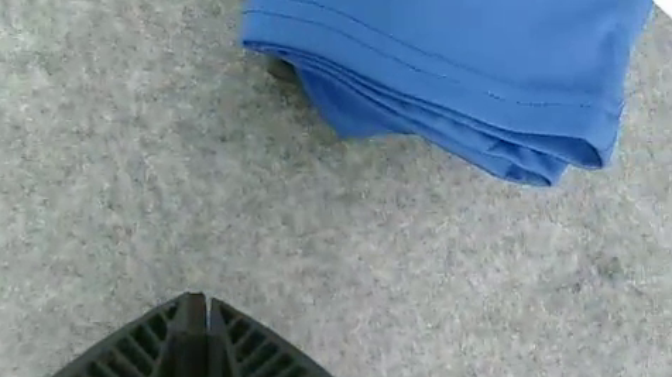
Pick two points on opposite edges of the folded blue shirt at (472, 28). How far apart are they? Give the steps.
Actual span ≈ 14.8 cm
Opposite edges: (242, 28), (641, 28)
Apparent span = 641 − 242 = 399 px
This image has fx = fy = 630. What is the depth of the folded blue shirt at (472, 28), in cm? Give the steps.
Distance from the camera = focal length × actual span ÷ apparent span = 630 × 14.8 ÷ 399 = 23.4 cm
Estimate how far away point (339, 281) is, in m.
0.285
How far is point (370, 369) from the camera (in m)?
0.287
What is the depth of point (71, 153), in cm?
26.7
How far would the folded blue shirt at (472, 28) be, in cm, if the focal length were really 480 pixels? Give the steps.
Distance from the camera = focal length × actual span ÷ apparent span = 480 × 14.8 ÷ 399 = 17.8 cm
